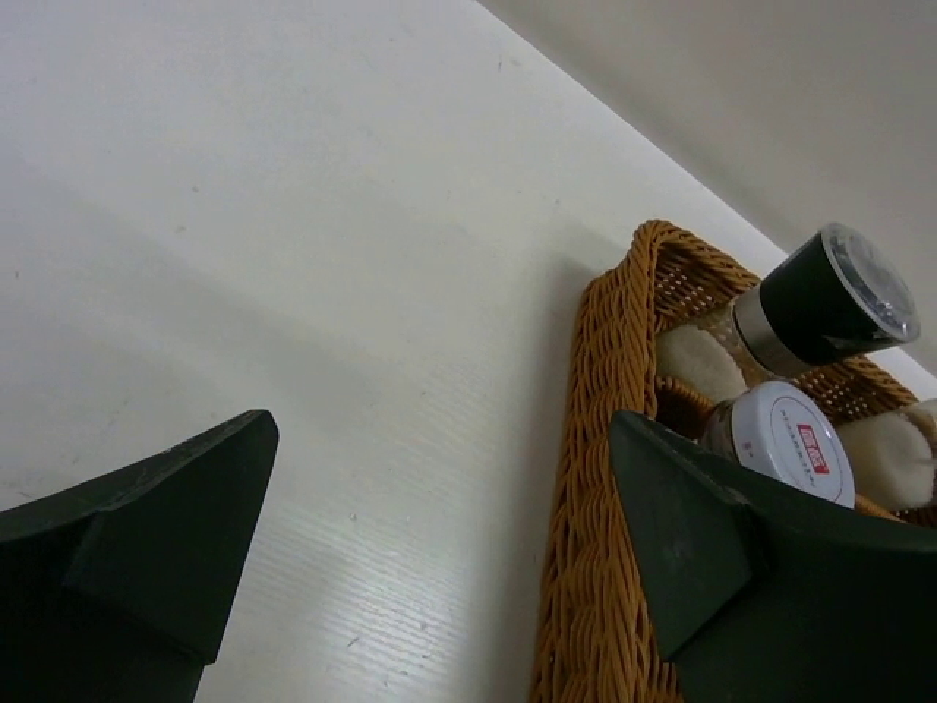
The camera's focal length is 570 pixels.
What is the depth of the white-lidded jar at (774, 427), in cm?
24.1
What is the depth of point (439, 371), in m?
0.284
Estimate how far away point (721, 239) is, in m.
0.510
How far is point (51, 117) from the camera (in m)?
0.240
